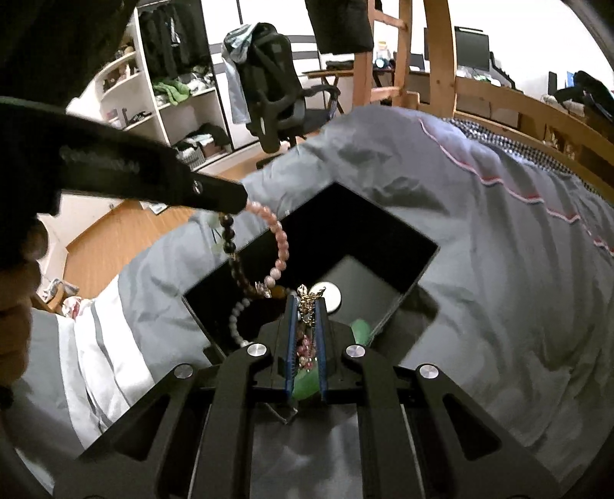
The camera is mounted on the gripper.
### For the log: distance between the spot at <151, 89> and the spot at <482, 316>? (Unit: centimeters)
approx 201.5 centimeters

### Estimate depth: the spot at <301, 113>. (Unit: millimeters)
That's 1186 millimeters.

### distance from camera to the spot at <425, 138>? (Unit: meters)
Depth: 0.309 meters.

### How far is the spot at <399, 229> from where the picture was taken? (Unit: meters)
0.189 meters or so.

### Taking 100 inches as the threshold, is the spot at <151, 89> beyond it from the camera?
No.

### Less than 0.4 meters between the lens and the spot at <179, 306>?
Yes.

